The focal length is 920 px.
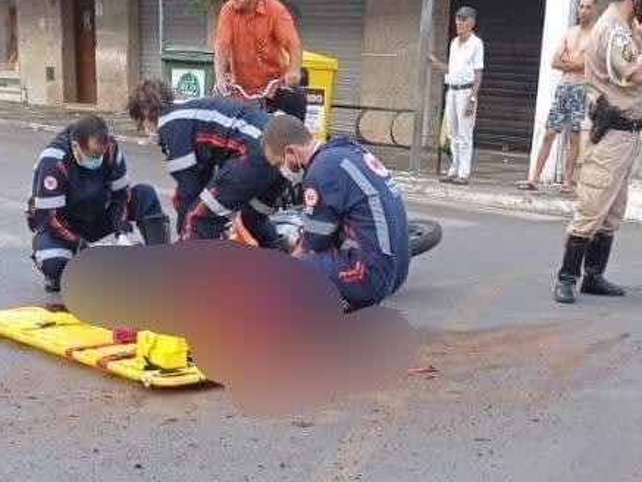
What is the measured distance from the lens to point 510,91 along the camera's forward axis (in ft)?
41.6

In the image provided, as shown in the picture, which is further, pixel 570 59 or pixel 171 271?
pixel 570 59

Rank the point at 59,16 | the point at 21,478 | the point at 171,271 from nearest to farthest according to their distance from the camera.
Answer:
1. the point at 21,478
2. the point at 171,271
3. the point at 59,16

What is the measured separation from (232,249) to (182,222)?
0.30 meters

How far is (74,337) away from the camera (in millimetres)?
4327

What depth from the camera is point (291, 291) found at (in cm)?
439

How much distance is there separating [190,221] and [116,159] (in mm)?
672

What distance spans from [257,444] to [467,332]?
5.63 feet

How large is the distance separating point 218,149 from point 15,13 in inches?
721

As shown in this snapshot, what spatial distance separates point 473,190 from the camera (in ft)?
30.9

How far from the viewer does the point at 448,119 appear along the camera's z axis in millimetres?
9937

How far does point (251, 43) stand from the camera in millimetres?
6565

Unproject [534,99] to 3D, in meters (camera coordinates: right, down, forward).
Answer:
(2.82, -1.88, 12.38)

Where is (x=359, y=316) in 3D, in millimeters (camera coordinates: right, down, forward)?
(183, 366, 4451)

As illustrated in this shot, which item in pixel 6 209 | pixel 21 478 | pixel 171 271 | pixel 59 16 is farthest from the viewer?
pixel 59 16

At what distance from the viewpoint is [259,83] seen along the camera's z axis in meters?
6.67

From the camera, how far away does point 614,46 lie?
16.7ft

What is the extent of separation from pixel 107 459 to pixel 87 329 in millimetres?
1326

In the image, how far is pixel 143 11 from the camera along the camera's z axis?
59.5 ft

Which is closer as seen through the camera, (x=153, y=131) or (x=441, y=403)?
(x=441, y=403)

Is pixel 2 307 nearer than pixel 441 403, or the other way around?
pixel 441 403

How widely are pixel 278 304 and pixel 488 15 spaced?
30.7ft

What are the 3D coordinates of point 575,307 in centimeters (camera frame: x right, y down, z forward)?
(142, 38, 522)
